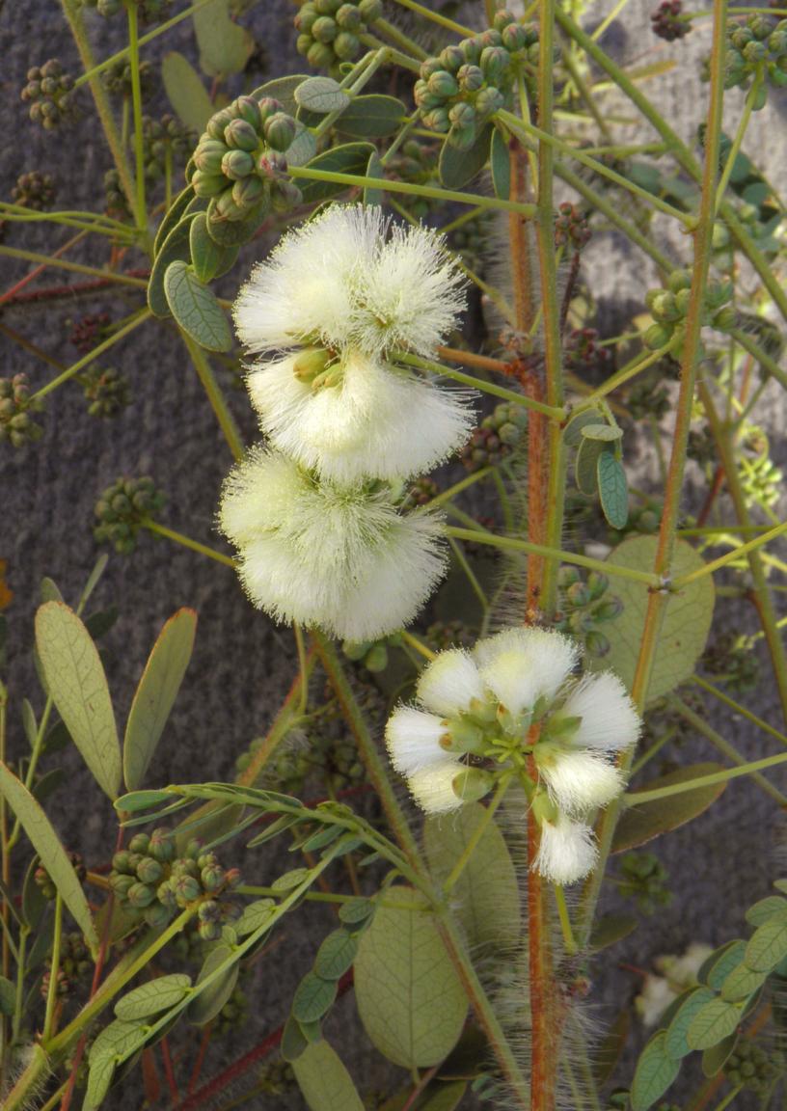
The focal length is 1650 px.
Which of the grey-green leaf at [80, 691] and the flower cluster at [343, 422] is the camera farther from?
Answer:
the grey-green leaf
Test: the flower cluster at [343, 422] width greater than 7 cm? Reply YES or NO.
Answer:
NO
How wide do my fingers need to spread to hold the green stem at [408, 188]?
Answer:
0.2 cm
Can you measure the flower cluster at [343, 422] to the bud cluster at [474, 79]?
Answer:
6.9 cm
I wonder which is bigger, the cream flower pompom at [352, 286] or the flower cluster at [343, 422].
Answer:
the flower cluster
